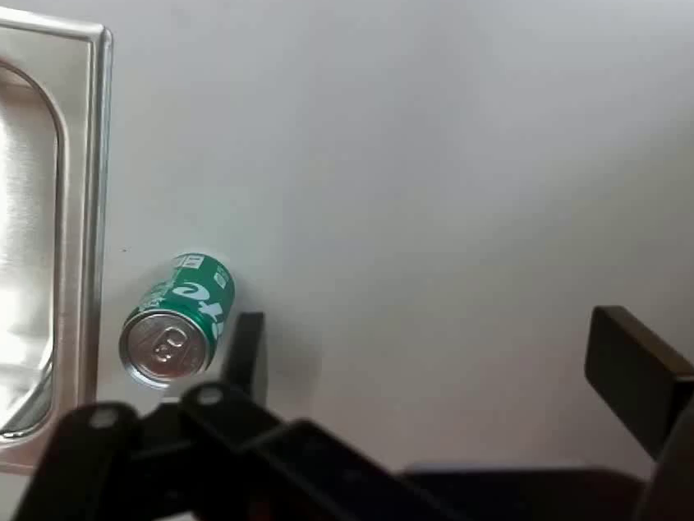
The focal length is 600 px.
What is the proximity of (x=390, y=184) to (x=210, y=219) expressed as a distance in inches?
5.16

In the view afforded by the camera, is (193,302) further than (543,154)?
No

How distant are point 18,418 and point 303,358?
25.4 centimetres

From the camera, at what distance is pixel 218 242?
1.434 feet

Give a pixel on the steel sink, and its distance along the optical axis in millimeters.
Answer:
(82, 222), 426 millimeters

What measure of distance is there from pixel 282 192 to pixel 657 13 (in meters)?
0.267

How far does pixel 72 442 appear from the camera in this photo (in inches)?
3.87

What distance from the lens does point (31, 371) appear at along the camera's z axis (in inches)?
20.91

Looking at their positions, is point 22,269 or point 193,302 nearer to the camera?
point 193,302

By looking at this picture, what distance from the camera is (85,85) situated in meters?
0.398

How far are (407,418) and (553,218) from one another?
0.631 feet

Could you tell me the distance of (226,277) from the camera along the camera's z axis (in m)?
0.427

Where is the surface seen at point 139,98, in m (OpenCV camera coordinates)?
(-0.141, -0.110, 0.403)

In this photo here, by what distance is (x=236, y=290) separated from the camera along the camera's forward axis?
448mm

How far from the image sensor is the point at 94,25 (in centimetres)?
38.7

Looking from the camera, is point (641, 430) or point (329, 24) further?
point (329, 24)

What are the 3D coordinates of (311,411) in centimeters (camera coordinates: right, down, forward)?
(-2.9, 12.2, 48.3)

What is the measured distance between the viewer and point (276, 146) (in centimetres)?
41.6
